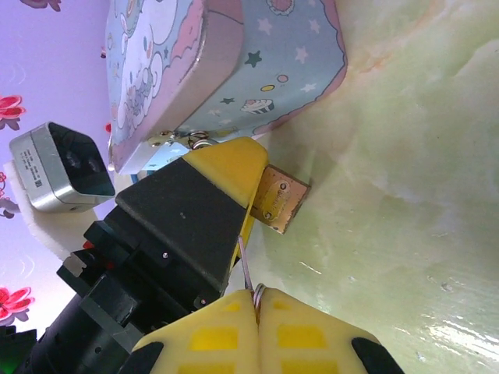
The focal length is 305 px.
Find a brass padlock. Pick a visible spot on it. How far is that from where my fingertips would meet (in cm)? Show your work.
Where the fingertips would meet: at (257, 306), depth ≈ 9.3 cm
Brass padlock: at (281, 200), depth ≈ 16.4 cm
Forward = object depth − fingertip depth = 16.4 − 9.3 = 7.1 cm
Right of the fingertips ≈ 1.4 cm
Down from the fingertips ≈ -3.0 cm
Distance = √(forward² + right² + down²) = √(7.1² + 1.4² + (-3.0)²) = 7.8 cm
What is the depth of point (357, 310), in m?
0.141
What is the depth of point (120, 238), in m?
0.129
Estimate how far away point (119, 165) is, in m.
0.223
